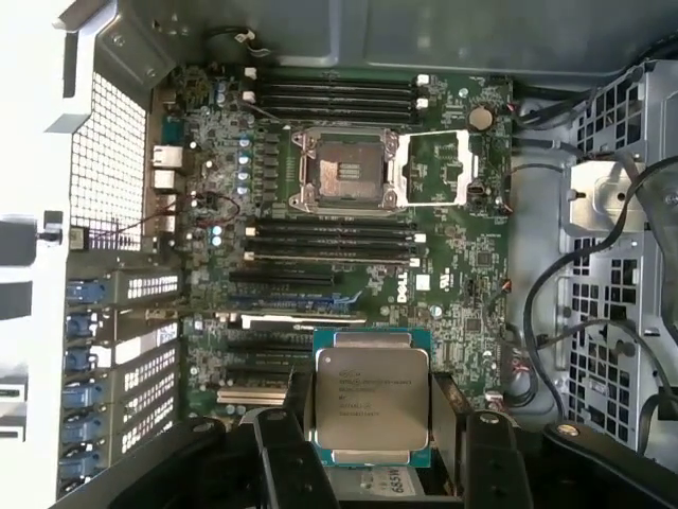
Prompt: Nearer to camera: point (301, 29), or point (41, 373)? Answer in a sentence.
Response: Point (301, 29) and point (41, 373) differ in depth, and the closer of them is point (41, 373).

Prompt: Say which is nearer to the lens: point (148, 385) or point (478, 182). Answer in a sentence.
Response: Of point (148, 385) and point (478, 182), the one in front from the camera's view is point (148, 385).

Prompt: What's the depth of point (268, 80) in this frame? Answer in a sentence.
Response: The distance between the camera and point (268, 80) comes out to 36.5 centimetres.

Prompt: Assess if point (131, 205) is at a larger distance from the camera than point (30, 169). Answer yes or no.
Response: no

Prompt: what is distance between point (41, 373) and point (148, 385)
Answer in a sentence.
Response: Measured point to point, point (41, 373) and point (148, 385) are 9.8 centimetres apart.

